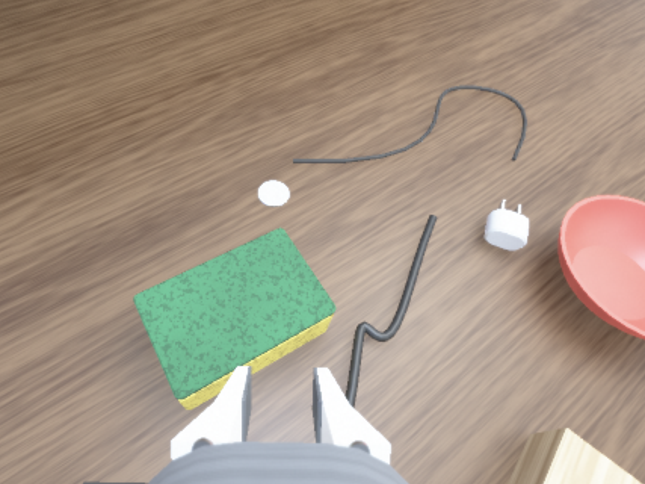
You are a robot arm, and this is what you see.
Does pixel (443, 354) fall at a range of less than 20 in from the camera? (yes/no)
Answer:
yes
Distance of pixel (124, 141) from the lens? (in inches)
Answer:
Its depth is about 13 in.
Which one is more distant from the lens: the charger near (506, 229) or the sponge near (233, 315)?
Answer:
That would be the charger.
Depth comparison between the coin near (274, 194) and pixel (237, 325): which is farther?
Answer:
The coin near (274, 194), I'd say.
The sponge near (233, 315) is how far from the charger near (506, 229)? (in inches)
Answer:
Just about 8 in.
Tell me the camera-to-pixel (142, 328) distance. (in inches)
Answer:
Pixel (142, 328) sits about 10 in away.
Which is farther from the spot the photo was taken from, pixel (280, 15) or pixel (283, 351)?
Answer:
Pixel (280, 15), I'd say.
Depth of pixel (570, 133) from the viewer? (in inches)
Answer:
Its depth is about 17 in.
